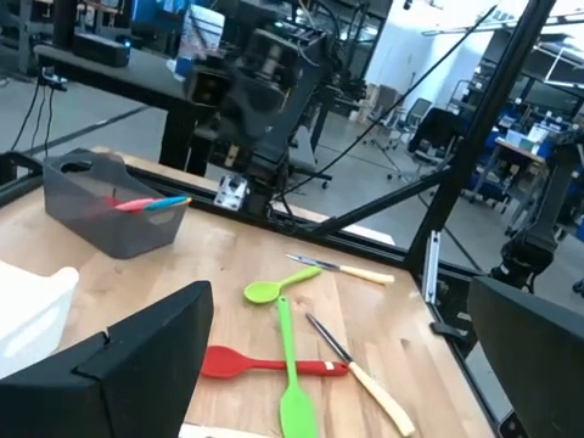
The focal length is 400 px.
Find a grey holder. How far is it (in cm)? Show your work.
Position in the image: (123, 236)
Opposite edges: (48, 160), (168, 244)
Span in the image = √((168 − 48)² + (244 − 160)²) = 146 px
Actual span ≈ 21.2 cm
Depth = focal length × actual span ÷ span in the image = 400 × 21.2 ÷ 146 = 58.1 cm
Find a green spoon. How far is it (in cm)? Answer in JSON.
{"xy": [296, 409], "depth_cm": 41.2}
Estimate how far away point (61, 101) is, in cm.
366.1
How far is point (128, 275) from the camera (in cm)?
52.7
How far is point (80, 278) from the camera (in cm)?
49.2
